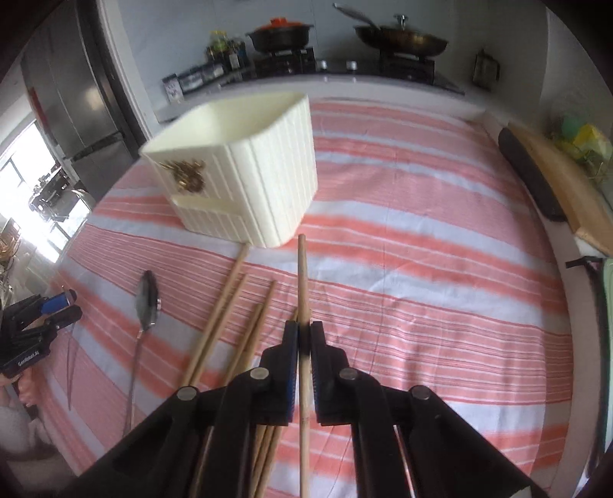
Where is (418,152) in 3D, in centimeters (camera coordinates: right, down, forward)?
(18.6, -18.1, 31.4)

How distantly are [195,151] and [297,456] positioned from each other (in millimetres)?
243

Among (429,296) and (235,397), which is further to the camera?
(429,296)

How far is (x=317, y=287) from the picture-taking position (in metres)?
0.211

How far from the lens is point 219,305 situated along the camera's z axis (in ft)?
0.685

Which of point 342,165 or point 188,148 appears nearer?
point 188,148

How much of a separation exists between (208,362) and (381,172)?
0.987ft

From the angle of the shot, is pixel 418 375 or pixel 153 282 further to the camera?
pixel 153 282

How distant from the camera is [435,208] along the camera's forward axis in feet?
0.796

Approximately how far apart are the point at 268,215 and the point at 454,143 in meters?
0.391

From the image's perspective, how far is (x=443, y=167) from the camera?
0.935 ft

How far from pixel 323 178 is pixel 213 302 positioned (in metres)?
0.202

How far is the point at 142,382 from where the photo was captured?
0.172m

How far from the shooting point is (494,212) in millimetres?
233

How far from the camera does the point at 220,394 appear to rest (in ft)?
0.221

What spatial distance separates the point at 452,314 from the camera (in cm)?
17.7

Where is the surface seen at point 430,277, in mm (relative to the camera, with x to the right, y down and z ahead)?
(121, 12, 200)

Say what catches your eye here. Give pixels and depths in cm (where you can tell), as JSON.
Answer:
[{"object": "steel fridge", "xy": [77, 107]}, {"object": "cream ribbed utensil holder", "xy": [245, 184], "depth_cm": 16.8}, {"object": "wooden board", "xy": [567, 192]}, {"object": "pink-and-white striped cloth", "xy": [422, 268], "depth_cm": 20.6}]
